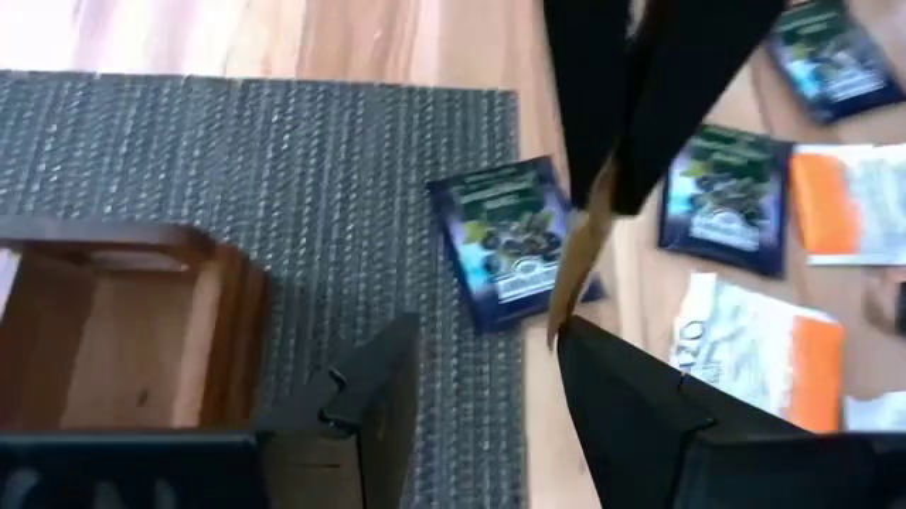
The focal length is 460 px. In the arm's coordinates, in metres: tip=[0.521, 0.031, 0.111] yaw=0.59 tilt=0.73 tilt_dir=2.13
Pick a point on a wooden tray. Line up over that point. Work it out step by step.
Wooden tray: at (121, 332)
Spot straight below the gripper: (475, 385)
Offset right in the image ≈ -0.149 m
Offset up in the image ≈ 0.019 m
Image right, in the arm's axes = (cos(yaw), sin(yaw)) = (cos(0.59), sin(0.59)) = (0.831, 0.556)
Image up, in the arm's axes = (-sin(yaw), cos(yaw)) = (-0.556, 0.831)
Move = offset right · image right + offset up · image up = -0.149 · (0.831, 0.556) + 0.019 · (-0.556, 0.831) = (-0.134, -0.067) m
Target = tip + move = (0.521, 0.031) + (-0.134, -0.067) = (0.387, -0.036) m
Distance to move = √((-0.134)² + (-0.067)²) = 0.150 m
Already lined up (within 0.02 m)? 0.150 ≥ 0.02, so no
